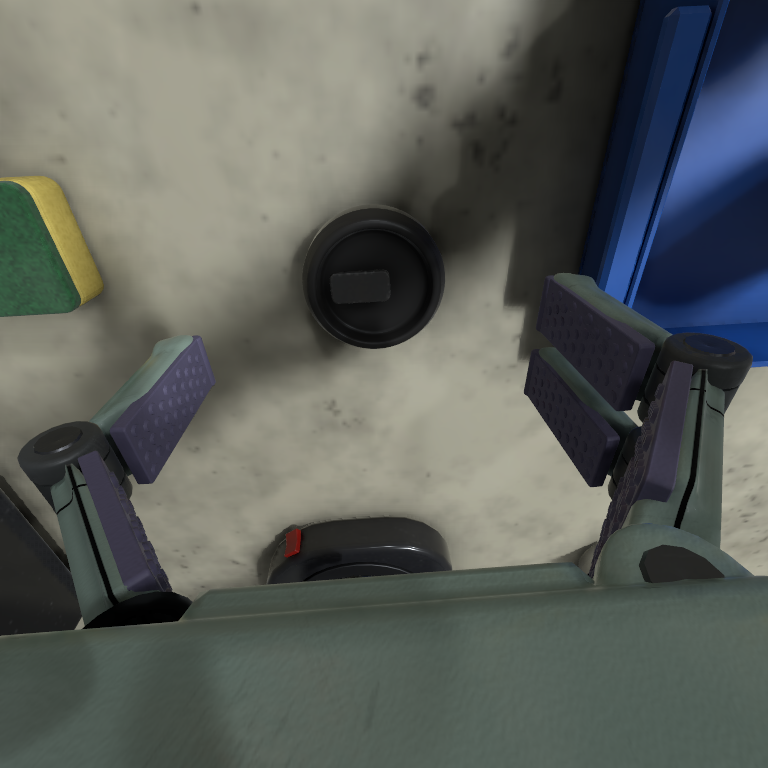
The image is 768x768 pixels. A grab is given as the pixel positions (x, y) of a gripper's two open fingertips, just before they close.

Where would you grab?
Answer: [[299, 279], [447, 266]]

